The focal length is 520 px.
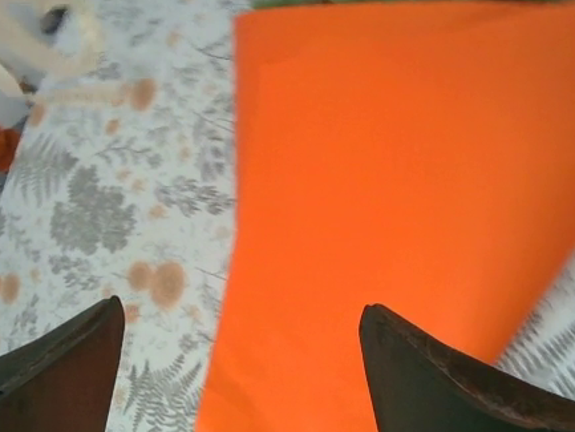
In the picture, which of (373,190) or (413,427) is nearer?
(413,427)

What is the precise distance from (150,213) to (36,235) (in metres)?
0.207

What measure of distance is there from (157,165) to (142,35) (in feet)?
0.561

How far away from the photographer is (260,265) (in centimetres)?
38.1

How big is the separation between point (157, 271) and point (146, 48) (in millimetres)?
261

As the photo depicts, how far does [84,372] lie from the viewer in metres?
0.111

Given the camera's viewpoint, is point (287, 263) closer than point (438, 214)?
No

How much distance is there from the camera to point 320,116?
14.89 inches

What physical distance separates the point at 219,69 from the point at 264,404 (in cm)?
32.1

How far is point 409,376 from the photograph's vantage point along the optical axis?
0.106 m

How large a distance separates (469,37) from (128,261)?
1.222 ft

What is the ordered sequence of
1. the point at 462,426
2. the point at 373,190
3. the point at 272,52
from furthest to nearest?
the point at 272,52
the point at 373,190
the point at 462,426

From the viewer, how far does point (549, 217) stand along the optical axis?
0.967ft

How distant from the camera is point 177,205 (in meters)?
0.507

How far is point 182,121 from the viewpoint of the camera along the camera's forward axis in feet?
1.734

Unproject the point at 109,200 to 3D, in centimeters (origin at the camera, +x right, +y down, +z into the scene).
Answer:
(-19.7, -1.8, 56.7)

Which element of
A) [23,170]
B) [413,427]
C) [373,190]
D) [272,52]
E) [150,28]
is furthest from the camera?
[23,170]

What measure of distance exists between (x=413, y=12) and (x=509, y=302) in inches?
7.46

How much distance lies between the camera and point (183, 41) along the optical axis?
557mm

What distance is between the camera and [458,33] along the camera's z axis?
1.077 feet

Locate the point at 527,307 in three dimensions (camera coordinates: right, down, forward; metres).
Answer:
(0.134, 0.052, 0.300)

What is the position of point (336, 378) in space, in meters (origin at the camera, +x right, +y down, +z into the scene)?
(0.032, 0.107, 0.341)

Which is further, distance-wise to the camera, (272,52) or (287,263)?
(272,52)
